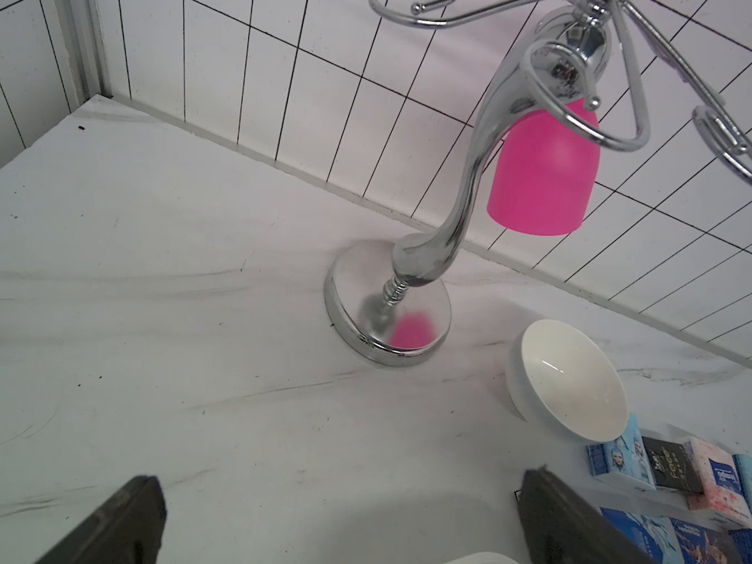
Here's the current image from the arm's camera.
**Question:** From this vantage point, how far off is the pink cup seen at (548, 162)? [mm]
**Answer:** That's 292 millimetres.

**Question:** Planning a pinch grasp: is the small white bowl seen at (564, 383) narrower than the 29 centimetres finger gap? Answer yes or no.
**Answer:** yes

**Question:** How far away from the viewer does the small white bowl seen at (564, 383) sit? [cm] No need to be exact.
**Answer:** That's 41 centimetres.

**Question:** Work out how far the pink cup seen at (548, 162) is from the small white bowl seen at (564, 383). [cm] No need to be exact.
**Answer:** It's about 24 centimetres.

